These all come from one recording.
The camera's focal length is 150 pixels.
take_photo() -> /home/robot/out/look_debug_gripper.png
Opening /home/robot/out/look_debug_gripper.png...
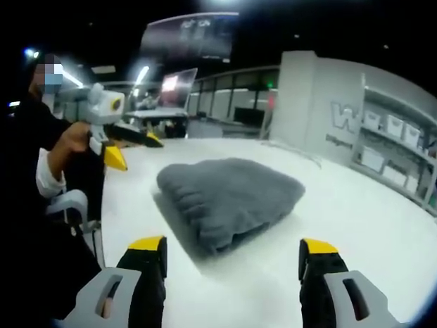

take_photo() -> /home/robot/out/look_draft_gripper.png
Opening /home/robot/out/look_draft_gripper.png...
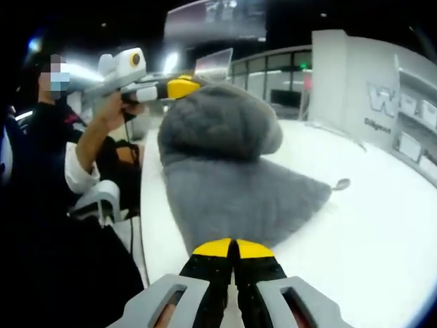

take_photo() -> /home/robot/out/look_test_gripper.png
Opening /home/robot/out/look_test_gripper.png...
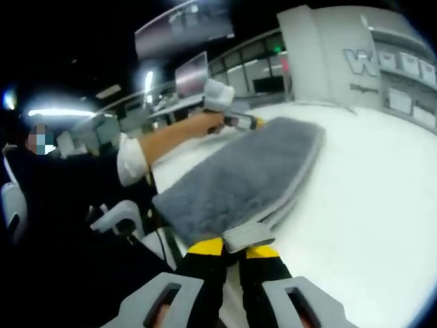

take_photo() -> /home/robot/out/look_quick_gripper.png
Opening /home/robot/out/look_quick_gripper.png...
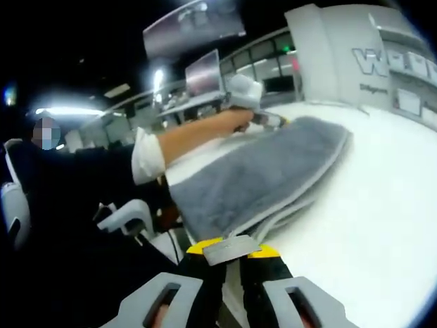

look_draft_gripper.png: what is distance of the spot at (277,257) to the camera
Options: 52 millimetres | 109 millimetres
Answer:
109 millimetres
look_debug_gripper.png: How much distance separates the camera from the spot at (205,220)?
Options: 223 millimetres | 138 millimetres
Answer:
138 millimetres
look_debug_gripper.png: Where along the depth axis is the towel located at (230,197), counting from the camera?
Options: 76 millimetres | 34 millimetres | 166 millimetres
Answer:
166 millimetres
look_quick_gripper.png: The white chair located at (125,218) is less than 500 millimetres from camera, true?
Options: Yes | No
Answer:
Yes
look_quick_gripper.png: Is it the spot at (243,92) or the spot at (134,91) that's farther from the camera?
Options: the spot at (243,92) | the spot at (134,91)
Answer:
the spot at (134,91)
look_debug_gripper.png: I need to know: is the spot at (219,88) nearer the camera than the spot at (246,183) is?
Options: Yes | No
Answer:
No
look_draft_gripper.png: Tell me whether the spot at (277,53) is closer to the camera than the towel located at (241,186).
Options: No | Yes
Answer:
No
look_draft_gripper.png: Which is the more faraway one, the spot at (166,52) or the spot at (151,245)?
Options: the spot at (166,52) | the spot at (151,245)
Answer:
the spot at (166,52)
